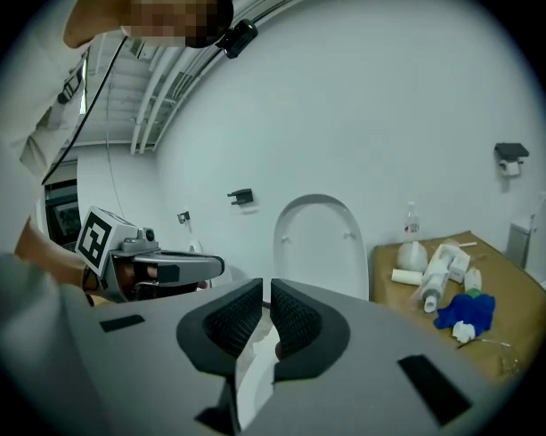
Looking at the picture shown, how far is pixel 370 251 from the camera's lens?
0.61 m

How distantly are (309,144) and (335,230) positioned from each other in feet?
1.58

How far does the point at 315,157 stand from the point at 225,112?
2.823ft

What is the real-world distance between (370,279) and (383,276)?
6.51 inches

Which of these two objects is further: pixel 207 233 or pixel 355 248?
pixel 207 233

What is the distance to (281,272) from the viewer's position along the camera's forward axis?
23.18 inches

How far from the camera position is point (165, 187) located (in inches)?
71.74

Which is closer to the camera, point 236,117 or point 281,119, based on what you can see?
point 281,119

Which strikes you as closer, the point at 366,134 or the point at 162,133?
the point at 366,134

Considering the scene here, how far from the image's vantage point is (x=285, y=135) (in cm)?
72.1

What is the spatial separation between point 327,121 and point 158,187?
289.0 centimetres

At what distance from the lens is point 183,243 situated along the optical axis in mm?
1795

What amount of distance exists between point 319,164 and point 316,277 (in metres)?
0.55

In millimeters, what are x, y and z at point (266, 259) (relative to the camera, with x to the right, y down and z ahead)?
(-47, 317, 1002)

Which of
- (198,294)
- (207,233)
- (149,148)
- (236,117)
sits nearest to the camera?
(198,294)

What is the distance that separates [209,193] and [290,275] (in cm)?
104.9

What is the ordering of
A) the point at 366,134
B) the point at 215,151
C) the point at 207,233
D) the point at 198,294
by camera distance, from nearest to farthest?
the point at 198,294 < the point at 366,134 < the point at 215,151 < the point at 207,233

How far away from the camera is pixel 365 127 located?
50.2 centimetres

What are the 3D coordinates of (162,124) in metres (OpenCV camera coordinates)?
(-1.825, -1.570, 1.555)

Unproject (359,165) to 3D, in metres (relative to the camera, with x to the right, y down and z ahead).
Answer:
(0.418, -0.249, 0.566)

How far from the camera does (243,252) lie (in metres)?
1.12

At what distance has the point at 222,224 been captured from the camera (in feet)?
3.92

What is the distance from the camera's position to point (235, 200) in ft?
3.41
